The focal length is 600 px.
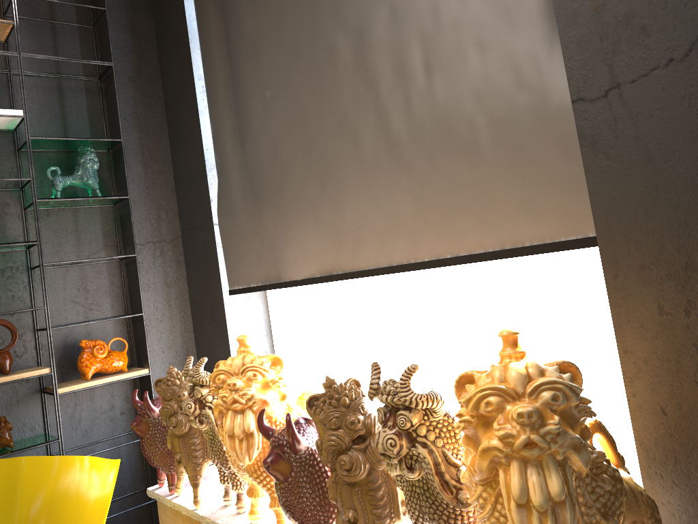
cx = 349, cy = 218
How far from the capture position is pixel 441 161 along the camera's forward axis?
208 cm

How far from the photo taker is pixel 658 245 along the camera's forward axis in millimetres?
1337

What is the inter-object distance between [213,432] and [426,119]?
54.2 inches

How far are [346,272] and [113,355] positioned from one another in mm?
1621

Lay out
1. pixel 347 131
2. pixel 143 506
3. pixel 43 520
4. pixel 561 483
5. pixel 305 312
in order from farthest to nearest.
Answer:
1. pixel 305 312
2. pixel 143 506
3. pixel 347 131
4. pixel 43 520
5. pixel 561 483

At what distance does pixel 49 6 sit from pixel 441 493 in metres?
3.57

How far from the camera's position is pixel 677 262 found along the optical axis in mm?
1309

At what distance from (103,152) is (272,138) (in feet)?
4.64

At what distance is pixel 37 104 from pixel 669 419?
3489mm

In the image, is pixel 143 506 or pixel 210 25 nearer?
pixel 210 25

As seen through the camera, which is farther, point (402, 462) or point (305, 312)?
point (305, 312)

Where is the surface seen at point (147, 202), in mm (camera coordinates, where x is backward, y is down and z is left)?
(-3622, -96, 1210)

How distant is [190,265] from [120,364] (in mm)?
676

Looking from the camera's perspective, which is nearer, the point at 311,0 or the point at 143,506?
the point at 311,0

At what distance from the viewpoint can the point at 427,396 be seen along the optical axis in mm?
1346

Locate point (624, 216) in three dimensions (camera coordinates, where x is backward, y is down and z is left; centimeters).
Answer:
(-139, 0, -64)

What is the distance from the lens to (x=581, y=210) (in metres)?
1.70

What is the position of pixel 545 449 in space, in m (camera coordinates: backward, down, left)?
(-1.06, 0.41, -0.35)

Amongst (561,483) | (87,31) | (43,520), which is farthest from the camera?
(87,31)

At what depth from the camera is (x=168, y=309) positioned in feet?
11.8

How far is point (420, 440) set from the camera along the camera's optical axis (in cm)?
137

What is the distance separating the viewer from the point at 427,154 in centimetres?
212

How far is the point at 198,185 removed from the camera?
3.51 metres
